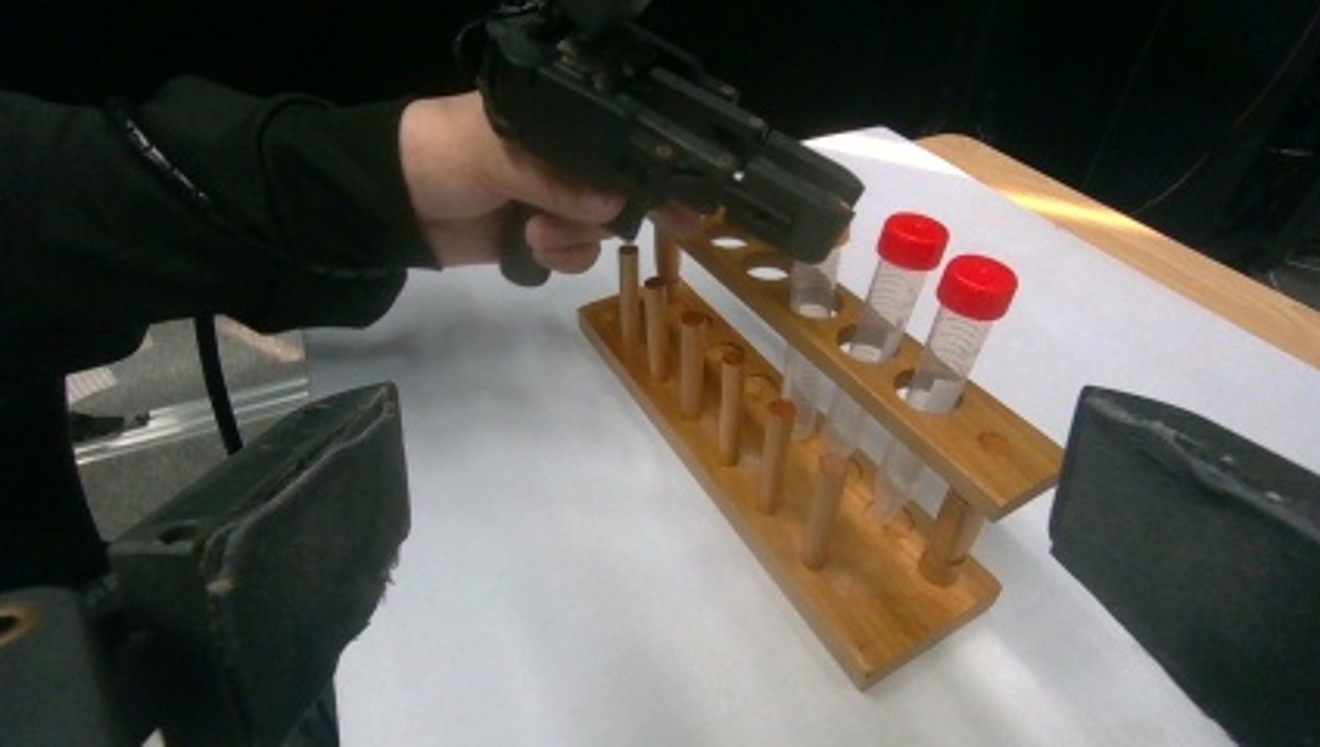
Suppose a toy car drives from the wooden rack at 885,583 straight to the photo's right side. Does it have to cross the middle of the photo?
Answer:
no
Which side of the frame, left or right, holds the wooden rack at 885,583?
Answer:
right
